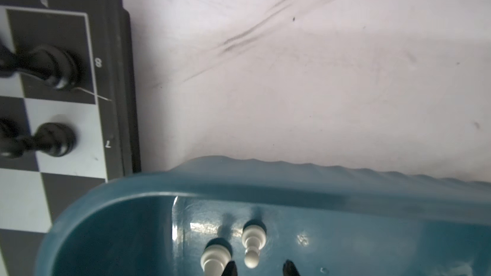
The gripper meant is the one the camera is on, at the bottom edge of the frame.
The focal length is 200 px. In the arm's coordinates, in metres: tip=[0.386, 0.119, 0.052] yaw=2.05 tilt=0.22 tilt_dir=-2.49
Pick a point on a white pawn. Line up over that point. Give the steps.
White pawn: pixel (252, 241)
Where the gripper would land: (257, 241)
Error right in the picture ≈ -0.003 m
Error up in the picture ≈ -0.004 m
Picture right, in the arm's axes = (cos(yaw), sin(yaw)) = (cos(2.05), sin(2.05)) = (-0.461, 0.887)
Picture up, in the arm's axes = (-sin(yaw), cos(yaw)) = (-0.887, -0.461)
Move = error right × picture right + error up × picture up = -0.003 × (-0.461, 0.887) + (-0.004) × (-0.887, -0.461) = (0.005, -0.001) m
Goal = tip + move = (0.386, 0.119) + (0.005, -0.001) = (0.391, 0.118) m
Distance to move = √(0.005² + (-0.001)²) = 0.005 m
Lined up already (within 0.02 m)? 0.005 < 0.02, so yes
